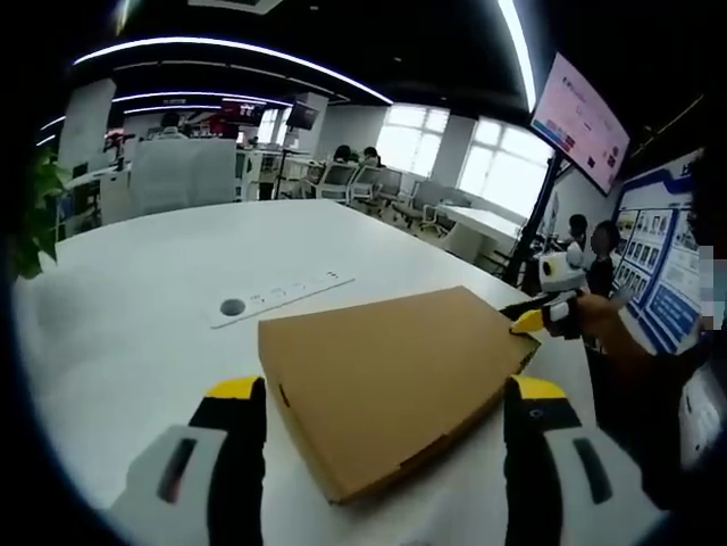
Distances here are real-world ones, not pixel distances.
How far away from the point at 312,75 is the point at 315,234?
16.950 ft

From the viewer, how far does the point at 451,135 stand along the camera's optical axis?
14.571 ft

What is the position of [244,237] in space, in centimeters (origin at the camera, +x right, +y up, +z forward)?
(-33.0, 9.3, 50.9)

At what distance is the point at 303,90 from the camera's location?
4.571 m

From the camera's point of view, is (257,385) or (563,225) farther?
(563,225)

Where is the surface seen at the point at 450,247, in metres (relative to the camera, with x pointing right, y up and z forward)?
(0.855, 0.346, 2.843)

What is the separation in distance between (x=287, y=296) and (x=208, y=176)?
0.714 metres

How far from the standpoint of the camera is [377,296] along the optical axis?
0.446 m

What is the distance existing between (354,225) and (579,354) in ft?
2.610

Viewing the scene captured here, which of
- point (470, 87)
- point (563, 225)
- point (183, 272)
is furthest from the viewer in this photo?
point (563, 225)

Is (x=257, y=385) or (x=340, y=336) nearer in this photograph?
(x=257, y=385)

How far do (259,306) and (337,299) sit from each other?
5.28 inches

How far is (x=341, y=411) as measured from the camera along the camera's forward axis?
13.3 centimetres

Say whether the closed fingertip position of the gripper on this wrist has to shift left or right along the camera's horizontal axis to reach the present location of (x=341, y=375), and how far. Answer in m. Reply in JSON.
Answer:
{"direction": "left", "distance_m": 0.026}

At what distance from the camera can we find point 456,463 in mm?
187

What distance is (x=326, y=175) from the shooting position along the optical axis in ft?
8.882

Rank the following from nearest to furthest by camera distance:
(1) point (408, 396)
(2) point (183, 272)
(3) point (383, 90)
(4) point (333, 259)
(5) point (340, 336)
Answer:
(1) point (408, 396)
(5) point (340, 336)
(2) point (183, 272)
(4) point (333, 259)
(3) point (383, 90)

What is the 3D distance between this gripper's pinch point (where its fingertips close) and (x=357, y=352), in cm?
6.4

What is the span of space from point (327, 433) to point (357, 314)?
0.126 metres

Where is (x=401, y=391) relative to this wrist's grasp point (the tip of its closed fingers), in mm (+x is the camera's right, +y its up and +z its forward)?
(18, -35, 36)

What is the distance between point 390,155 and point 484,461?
6045mm

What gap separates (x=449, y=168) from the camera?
15.331 feet

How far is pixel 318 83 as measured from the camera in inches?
157.51

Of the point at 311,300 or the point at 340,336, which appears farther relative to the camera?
the point at 311,300

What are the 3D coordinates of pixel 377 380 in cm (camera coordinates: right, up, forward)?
(-0.2, -7.7, 16.5)

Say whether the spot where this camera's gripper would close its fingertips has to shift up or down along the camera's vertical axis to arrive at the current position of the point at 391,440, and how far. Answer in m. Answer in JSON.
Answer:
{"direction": "down", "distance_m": 0.051}

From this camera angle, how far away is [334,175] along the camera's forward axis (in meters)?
2.769
